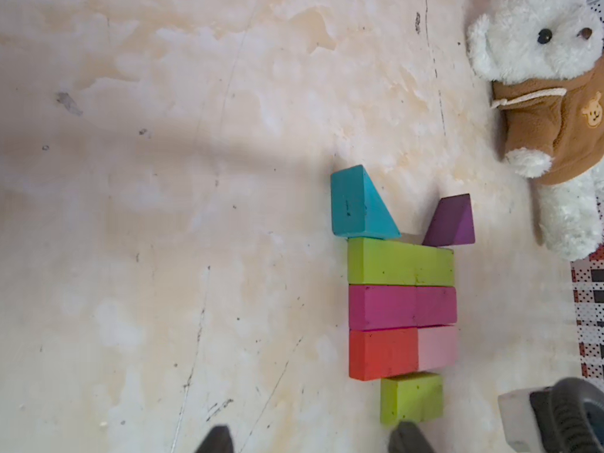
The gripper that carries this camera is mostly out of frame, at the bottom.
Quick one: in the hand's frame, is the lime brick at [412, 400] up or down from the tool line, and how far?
Down by 15.1 cm

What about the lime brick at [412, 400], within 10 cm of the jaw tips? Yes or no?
No

